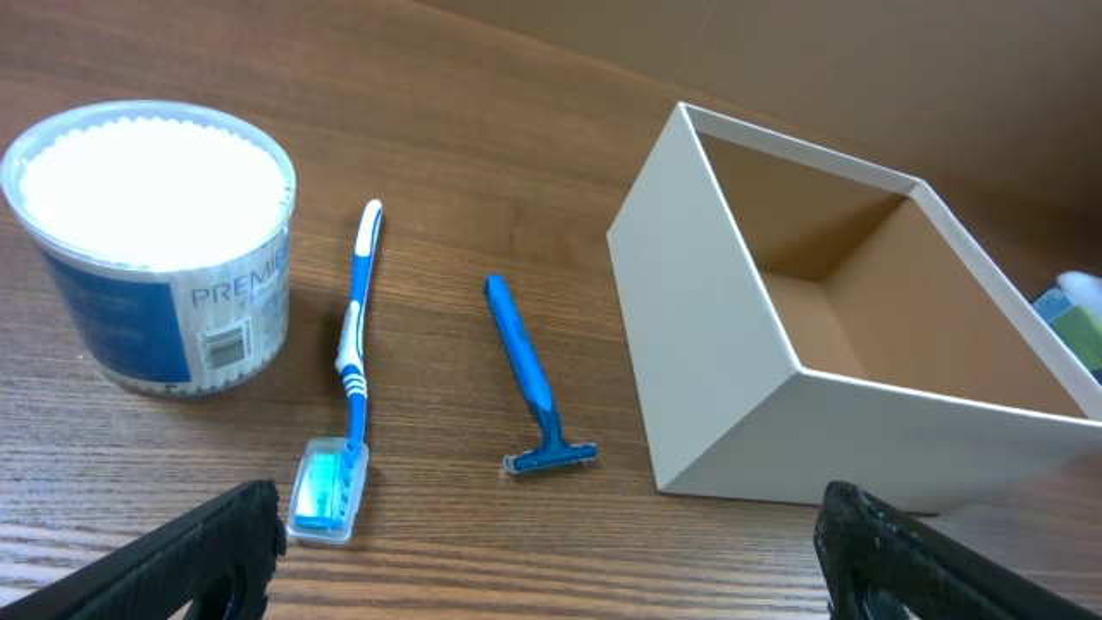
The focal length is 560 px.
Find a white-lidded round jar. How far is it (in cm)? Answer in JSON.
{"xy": [157, 243], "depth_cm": 17.3}
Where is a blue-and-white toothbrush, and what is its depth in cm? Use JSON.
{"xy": [353, 347], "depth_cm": 25.0}
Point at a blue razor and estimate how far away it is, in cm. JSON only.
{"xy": [526, 369], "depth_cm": 26.9}
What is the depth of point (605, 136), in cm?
47.4
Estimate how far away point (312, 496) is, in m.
0.20
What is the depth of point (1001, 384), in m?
0.30
